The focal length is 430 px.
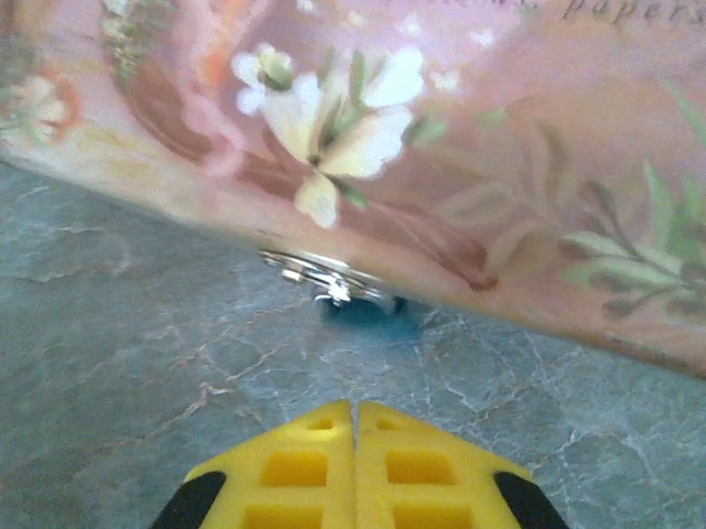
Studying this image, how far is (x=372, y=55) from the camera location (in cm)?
7.2

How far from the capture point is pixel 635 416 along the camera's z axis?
0.13 metres

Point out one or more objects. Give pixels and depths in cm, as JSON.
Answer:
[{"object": "pink box", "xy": [498, 144], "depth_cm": 6.6}]

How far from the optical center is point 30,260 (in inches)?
8.02

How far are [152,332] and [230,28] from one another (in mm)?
141

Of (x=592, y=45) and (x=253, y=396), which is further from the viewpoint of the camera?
(x=253, y=396)

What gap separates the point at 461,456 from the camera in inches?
2.51

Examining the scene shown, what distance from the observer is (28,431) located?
0.652 feet

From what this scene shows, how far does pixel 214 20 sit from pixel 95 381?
172mm

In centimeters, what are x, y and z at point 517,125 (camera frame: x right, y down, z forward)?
(2.4, -2.1, 6.5)

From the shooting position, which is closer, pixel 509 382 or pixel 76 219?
pixel 509 382

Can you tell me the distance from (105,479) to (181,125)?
0.18 metres

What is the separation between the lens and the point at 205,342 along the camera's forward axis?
17.5 centimetres

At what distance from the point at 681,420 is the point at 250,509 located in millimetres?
135

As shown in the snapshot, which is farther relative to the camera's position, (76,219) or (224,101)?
(76,219)

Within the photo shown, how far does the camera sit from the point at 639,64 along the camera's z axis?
61 millimetres

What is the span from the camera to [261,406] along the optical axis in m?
0.17

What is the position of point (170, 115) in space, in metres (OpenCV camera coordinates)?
(-0.036, -0.028, 0.083)
